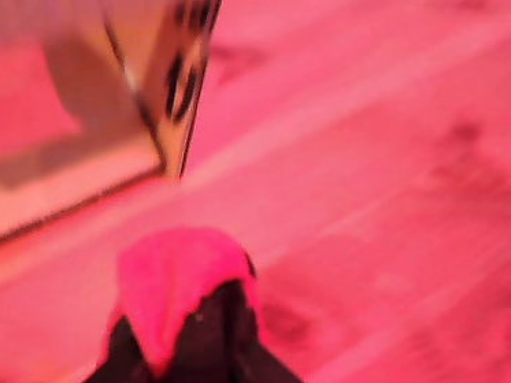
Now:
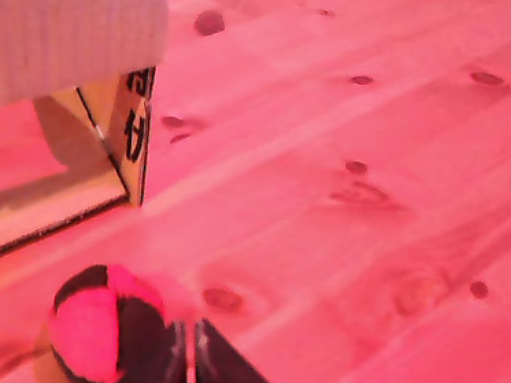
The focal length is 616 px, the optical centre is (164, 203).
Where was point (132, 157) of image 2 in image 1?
[174, 118]
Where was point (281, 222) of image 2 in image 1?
[364, 210]
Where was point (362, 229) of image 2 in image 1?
[472, 224]
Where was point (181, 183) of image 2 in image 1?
[232, 149]
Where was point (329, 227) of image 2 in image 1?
[428, 221]
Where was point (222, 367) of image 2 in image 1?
on the gripper
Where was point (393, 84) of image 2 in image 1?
out of view
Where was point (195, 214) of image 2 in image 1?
[249, 195]
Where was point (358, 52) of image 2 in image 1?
out of view
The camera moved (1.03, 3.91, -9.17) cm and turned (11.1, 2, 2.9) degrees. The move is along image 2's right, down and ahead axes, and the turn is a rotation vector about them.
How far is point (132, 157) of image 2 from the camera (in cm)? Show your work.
In image 1: (174, 118)
Lens distortion: small
Corrected for the turn = (174, 118) rotated by (-11.1, -2, -2.9) degrees = (151, 238)
Parallax in y = 238 - 157 = 81 px
Pixels from centre = 238 - 203 = 35 px
Depth = (focal length × move down - pixels from centre × move ahead) / parallax = (616 × 3.91 - 35 × (-9.17)) / 81 = (2408.56 - (-320.95)) / 81 = 2729.51 / 81 = 33.7 cm
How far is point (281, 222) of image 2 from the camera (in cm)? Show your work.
In image 1: (364, 210)
Lens distortion: small
Corrected for the turn = (364, 210) rotated by (-11.1, -2, -2.9) degrees = (347, 321)
Parallax in y = 321 - 222 = 99 px
Pixels from centre = 321 - 203 = 118 px
Depth = (focal length × move down - pixels from centre × move ahead) / parallax = (616 × 3.91 - 118 × (-9.17)) / 99 = (2408.56 - (-1082.06)) / 99 = 3490.62 / 99 = 35.3 cm
